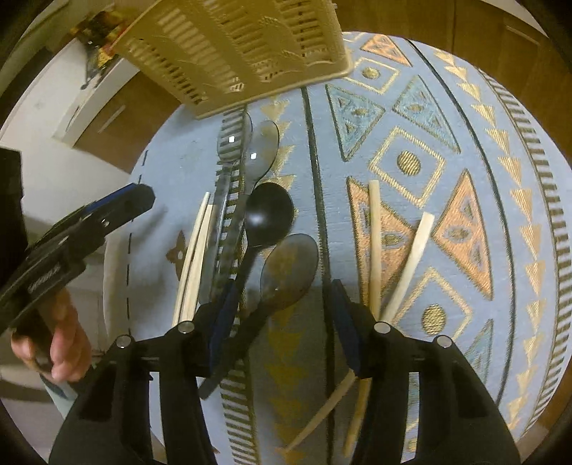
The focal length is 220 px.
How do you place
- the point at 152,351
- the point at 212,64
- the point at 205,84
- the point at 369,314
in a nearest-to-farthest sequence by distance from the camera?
the point at 152,351 → the point at 369,314 → the point at 212,64 → the point at 205,84

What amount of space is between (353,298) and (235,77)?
0.668 ft

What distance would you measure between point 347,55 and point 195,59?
0.441 ft

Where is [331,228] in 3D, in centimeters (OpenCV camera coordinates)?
(2.9, -0.3, 13.6)

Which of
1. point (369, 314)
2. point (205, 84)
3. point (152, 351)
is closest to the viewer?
point (152, 351)

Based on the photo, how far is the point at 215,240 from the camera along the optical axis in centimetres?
16.8

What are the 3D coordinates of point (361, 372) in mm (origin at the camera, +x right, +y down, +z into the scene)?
(28, 51, 65)

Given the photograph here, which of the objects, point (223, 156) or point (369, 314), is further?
point (223, 156)

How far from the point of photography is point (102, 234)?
98mm

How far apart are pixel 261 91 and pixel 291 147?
7.7cm

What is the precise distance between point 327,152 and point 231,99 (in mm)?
122

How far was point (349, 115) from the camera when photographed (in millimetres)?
149

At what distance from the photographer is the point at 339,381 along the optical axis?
0.11 meters

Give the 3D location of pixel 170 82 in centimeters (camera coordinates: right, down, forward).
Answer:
(-11.2, -14.8, 15.7)

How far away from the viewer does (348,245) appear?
5.13 inches

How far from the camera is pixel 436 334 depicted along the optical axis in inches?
3.83

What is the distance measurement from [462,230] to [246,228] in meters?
0.14

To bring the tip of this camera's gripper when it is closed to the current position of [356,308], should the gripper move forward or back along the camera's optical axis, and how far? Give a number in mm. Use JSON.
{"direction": "back", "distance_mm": 37}

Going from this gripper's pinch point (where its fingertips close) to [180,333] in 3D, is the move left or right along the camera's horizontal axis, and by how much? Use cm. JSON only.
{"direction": "left", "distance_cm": 4.2}

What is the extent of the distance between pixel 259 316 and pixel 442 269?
0.12 meters

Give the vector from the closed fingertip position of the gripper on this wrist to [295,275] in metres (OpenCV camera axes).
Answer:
(0.006, -0.009, 0.009)

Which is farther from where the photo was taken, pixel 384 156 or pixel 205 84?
pixel 205 84

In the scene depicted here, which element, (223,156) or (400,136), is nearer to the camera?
(400,136)

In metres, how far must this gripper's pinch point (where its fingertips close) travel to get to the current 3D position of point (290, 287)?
0.009

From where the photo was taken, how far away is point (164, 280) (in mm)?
184

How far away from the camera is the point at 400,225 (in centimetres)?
12.0

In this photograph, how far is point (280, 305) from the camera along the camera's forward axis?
0.452 feet
